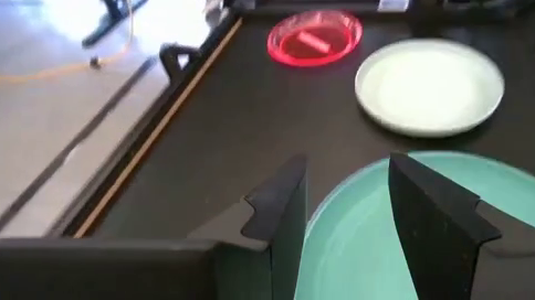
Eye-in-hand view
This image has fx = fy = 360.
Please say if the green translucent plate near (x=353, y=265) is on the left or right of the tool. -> right
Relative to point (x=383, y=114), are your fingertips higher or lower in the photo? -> lower
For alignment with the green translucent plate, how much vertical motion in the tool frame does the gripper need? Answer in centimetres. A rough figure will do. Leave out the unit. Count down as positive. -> 18
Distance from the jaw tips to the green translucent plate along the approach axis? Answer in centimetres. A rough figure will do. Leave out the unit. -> 15
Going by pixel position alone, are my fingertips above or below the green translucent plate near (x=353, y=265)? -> above
